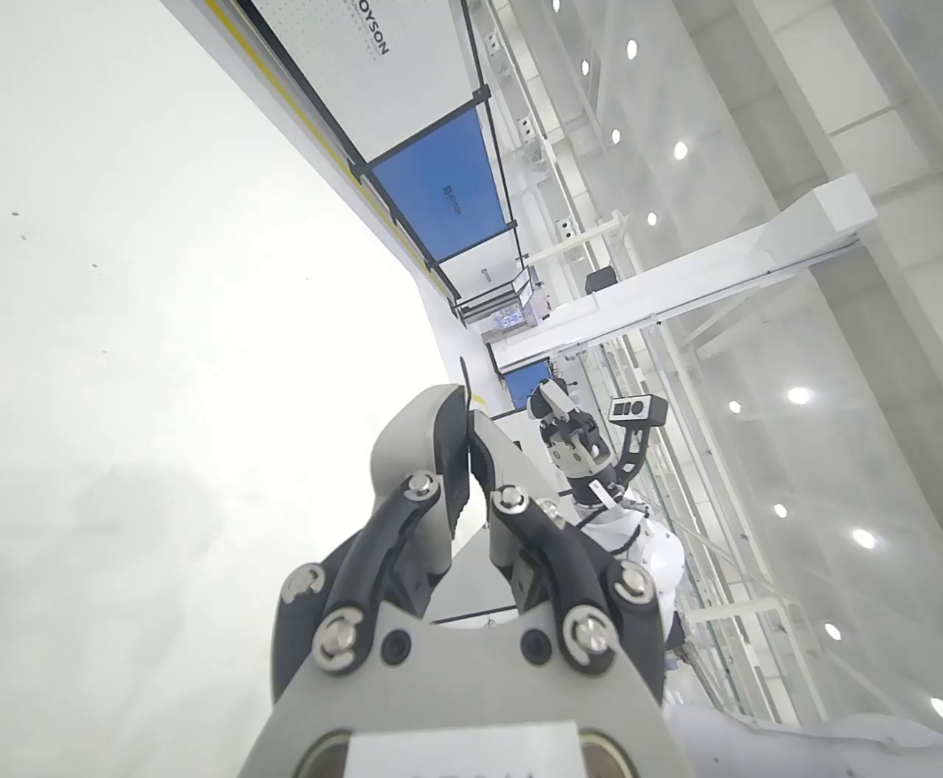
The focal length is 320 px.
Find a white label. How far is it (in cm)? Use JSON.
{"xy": [521, 749], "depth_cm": 4.6}
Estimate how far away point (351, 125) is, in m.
1.739
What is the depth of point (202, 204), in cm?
25.1
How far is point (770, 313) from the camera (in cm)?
310.6
